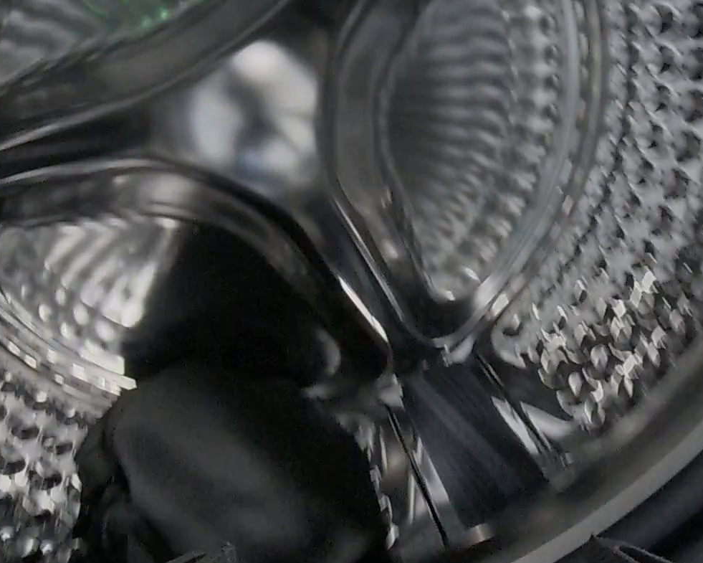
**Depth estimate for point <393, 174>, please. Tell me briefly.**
From the lens, point <393, 174> is about 25.1 cm away.

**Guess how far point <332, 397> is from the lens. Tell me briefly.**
Measured from the camera, point <332, 397> is 32.6 cm away.

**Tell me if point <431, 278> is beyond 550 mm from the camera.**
no

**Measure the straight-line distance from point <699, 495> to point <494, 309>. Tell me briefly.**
Straight-line distance, point <699, 495> to point <494, 309>: 25.3 cm.

